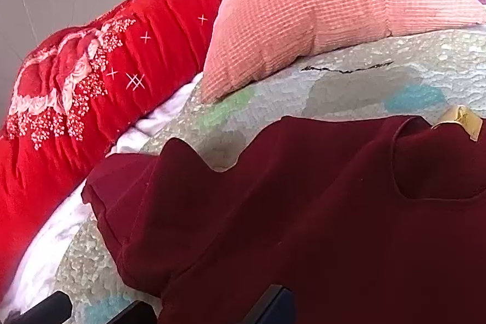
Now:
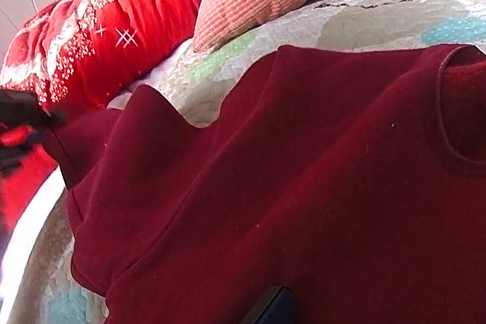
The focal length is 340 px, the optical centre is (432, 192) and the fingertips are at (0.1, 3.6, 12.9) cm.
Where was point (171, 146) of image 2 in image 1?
[201, 186]
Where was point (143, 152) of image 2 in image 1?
[181, 190]
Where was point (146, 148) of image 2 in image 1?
[183, 187]
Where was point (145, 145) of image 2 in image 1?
[182, 185]
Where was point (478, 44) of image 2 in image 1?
[424, 112]
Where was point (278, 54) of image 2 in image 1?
[281, 123]
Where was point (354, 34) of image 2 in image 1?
[334, 99]
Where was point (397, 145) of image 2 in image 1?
[365, 191]
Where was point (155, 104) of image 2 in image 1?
[186, 154]
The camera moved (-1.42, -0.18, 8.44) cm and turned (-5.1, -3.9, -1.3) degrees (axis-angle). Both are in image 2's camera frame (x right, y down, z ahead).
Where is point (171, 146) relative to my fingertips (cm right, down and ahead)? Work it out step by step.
In image 1: (201, 186)
Lens distortion: too large to triangulate
Depth: about 16.5 cm
Right of the camera: about -16.4 cm
Down from the camera: about -2.9 cm
From the fingertips = (right, down, depth) - fingertips = (-16.4, -2.9, 16.5) - (0.1, 3.6, 12.9) = (-16.5, -6.5, 3.6) cm
Between the fingers? no
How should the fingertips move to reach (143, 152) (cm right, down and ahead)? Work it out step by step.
In image 1: (181, 190)
Lens distortion: too large to triangulate
Depth: about 14.7 cm
Right of the camera: about -17.3 cm
Down from the camera: about -2.4 cm
From the fingertips = (right, down, depth) - fingertips = (-17.3, -2.4, 14.7) - (0.1, 3.6, 12.9) = (-17.4, -6.0, 1.8) cm
Between the fingers? no
